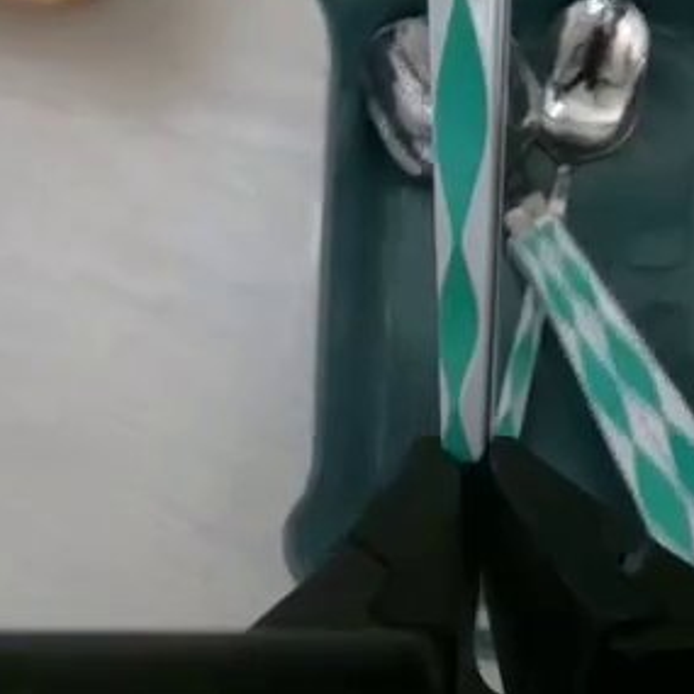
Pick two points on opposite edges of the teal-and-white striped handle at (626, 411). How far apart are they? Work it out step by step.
Physical size ≈ 2.5 cm
Edges: (600, 430), (671, 382)
Apparent size = √((671 - 600)² + (430 - 382)²) = 86 px
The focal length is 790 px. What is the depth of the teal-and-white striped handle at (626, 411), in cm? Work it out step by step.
Depth = focal length · physical size / apparent size = 790 · 2.5 / 86 = 23.0 cm
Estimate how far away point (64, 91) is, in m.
0.295
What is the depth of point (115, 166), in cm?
29.3
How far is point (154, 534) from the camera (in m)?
0.285
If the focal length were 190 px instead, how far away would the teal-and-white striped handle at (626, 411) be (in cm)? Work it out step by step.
Depth = focal length · physical size / apparent size = 190 · 2.5 / 86 = 5.5 cm
